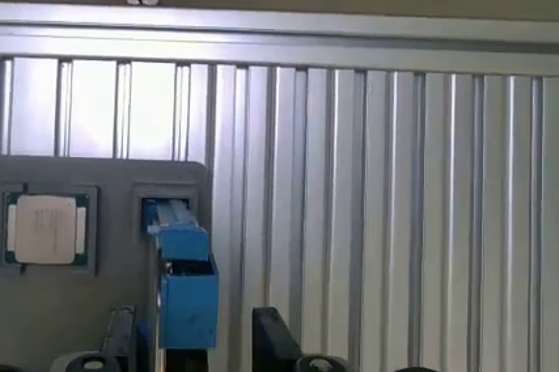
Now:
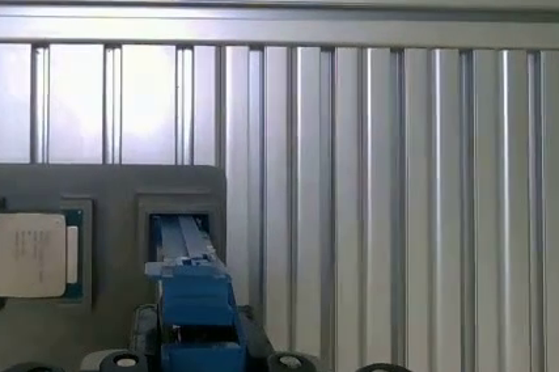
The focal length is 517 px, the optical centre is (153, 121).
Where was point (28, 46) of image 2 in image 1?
[55, 60]
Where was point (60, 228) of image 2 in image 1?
[71, 209]
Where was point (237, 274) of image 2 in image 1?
[220, 255]
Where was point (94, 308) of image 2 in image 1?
[101, 277]
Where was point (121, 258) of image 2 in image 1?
[124, 237]
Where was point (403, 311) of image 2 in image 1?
[360, 292]
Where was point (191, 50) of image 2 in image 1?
[189, 67]
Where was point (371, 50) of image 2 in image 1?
[339, 72]
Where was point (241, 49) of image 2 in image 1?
[230, 68]
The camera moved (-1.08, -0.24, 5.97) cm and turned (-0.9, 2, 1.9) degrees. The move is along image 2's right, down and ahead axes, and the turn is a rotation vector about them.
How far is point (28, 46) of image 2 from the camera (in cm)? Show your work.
In image 1: (55, 60)
Lens distortion: small
With the camera's turn undone = (55, 60) rotated by (0.9, -2, -1.9) degrees = (34, 55)
Shift in y = 55 − 46 = 9 px, too small to triangulate
Estimated depth ≈ 28.1 cm
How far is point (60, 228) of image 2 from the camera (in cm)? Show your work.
In image 1: (71, 209)
Lens distortion: small
With the camera's turn undone = (71, 209) rotated by (0.9, -2, -1.9) degrees = (55, 204)
Shift in y = 204 − 228 = -24 px
Pixels from centre = 204 − 121 = 83 px
Depth = (focal length × move down − pixels from centre × move ahead) ÷ shift = (517 × (-0.24) − 83 × 5.97) ÷ (-24) = (-124.08 − 495.51) ÷ (-24) = -619.59 ÷ (-24) = 25.8 cm
